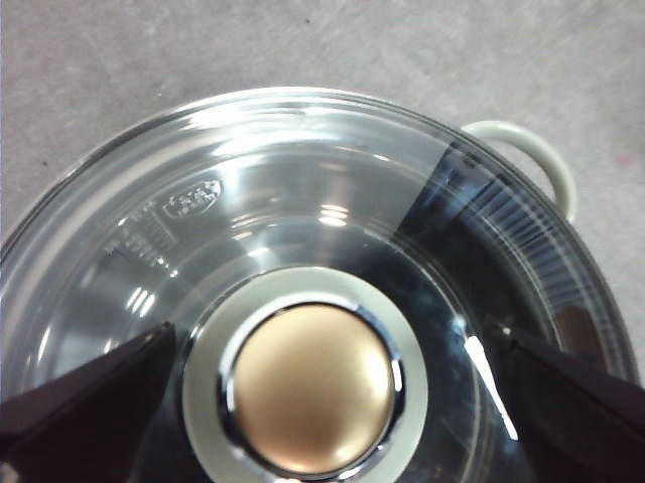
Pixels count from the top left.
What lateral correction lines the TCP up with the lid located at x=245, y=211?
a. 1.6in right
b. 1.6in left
b
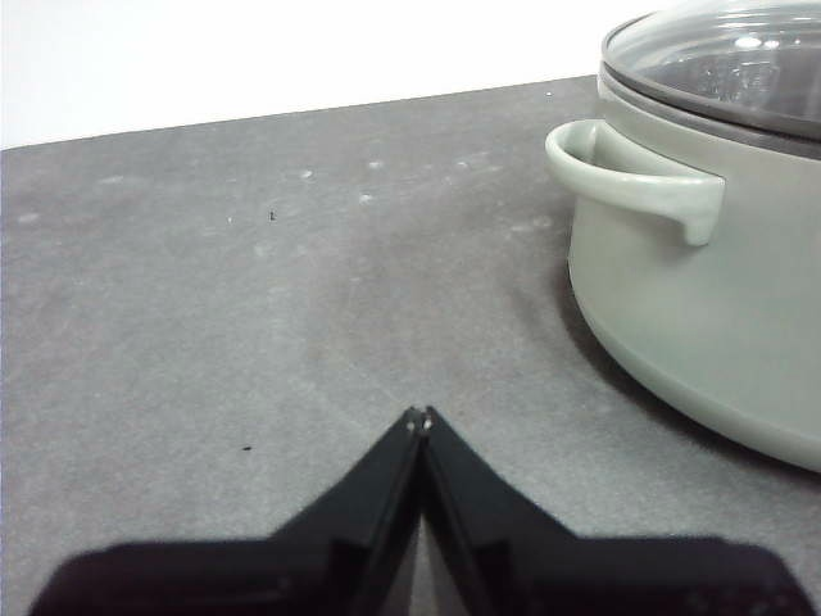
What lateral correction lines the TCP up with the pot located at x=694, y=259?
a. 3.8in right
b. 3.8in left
a
